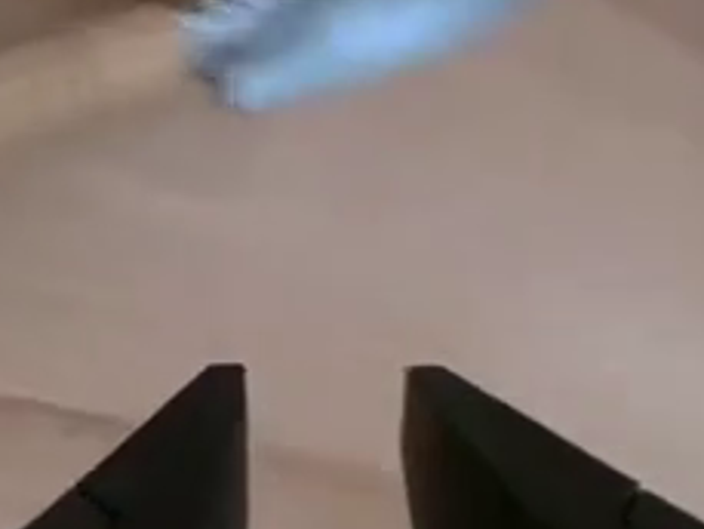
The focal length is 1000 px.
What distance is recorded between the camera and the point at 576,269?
240mm

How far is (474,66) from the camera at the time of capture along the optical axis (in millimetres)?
205

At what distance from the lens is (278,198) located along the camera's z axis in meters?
0.20

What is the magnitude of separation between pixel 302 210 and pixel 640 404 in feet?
0.40

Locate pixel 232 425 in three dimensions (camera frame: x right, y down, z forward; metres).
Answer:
(-0.011, 0.015, 0.090)

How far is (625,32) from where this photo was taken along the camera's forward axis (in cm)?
21.9

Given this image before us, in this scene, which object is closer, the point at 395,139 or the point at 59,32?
the point at 59,32

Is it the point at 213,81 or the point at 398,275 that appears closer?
the point at 213,81

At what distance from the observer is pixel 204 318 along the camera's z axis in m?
0.20

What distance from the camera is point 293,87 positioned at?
7.19 inches

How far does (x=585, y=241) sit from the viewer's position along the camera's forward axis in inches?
9.38

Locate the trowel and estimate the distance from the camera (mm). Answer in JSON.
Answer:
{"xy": [81, 69], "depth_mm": 152}

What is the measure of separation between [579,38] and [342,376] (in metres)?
0.09

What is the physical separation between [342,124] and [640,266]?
0.09 meters

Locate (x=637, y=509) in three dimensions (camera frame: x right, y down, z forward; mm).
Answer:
(20, 18, 74)

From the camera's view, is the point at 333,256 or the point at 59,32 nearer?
the point at 59,32

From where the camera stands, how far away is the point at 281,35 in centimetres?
17.1

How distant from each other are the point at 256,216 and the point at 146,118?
3.1 cm
